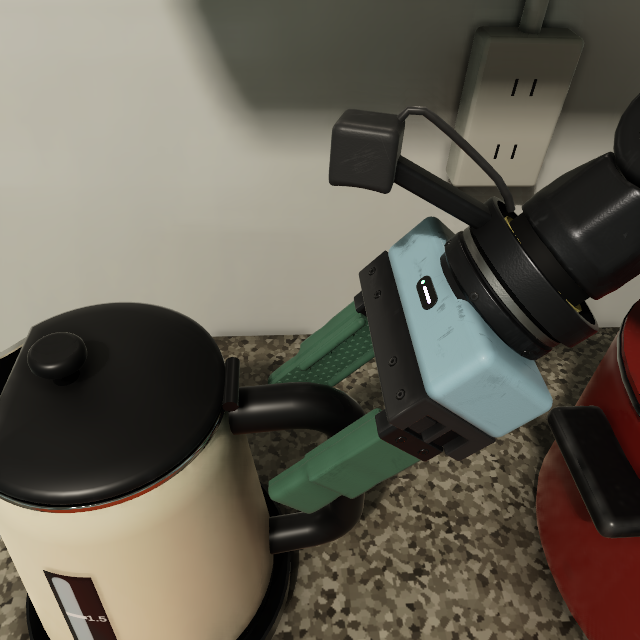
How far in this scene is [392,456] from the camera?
0.781 ft

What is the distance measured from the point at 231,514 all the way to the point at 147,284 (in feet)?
1.021

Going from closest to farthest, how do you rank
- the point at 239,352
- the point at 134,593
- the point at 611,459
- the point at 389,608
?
1. the point at 134,593
2. the point at 611,459
3. the point at 389,608
4. the point at 239,352

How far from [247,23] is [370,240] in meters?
0.214

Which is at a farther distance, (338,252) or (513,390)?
(338,252)

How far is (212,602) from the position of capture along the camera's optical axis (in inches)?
11.84

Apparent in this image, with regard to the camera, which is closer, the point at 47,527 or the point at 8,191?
the point at 47,527

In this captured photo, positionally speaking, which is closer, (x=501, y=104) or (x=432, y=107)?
(x=501, y=104)

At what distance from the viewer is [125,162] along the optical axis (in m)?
0.446

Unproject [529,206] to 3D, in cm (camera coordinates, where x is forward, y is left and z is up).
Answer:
(21.3, -8.2, 4.5)

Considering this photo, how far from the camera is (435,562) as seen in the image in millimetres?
417

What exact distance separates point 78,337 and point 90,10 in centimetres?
25.7

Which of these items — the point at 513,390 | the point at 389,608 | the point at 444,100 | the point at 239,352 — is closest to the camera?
the point at 513,390

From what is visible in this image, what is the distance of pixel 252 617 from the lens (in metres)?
0.355

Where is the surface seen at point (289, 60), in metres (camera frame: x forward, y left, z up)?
(0.401, 0.023, 0.191)

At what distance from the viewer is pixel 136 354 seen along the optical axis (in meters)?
0.261

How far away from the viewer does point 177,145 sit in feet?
1.442

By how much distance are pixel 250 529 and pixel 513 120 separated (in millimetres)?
346

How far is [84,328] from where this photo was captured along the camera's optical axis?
273mm

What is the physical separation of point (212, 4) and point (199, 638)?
0.403 meters

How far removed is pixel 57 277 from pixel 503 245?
452mm

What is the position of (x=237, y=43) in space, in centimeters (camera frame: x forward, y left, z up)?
(39.1, 5.9, 19.9)

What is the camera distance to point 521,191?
19.42 inches
